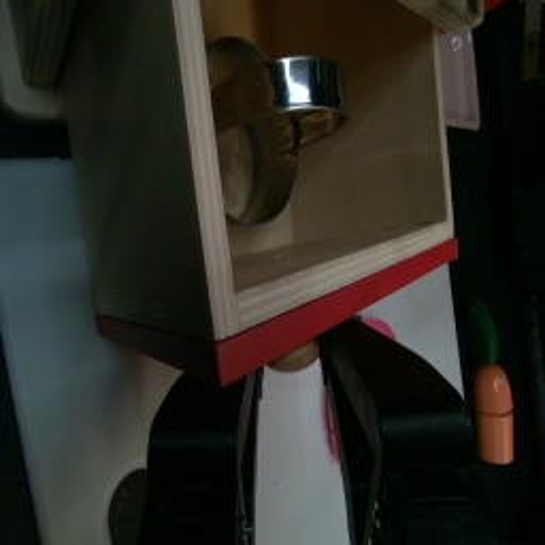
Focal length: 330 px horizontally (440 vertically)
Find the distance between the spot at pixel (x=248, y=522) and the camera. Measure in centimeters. 10.0 cm
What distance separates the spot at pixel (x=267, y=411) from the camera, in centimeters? 19.4 cm
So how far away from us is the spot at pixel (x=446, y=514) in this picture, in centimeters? 6.5 cm
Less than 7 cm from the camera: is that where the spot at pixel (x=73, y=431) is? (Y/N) N
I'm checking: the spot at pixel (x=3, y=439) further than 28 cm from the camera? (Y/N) N
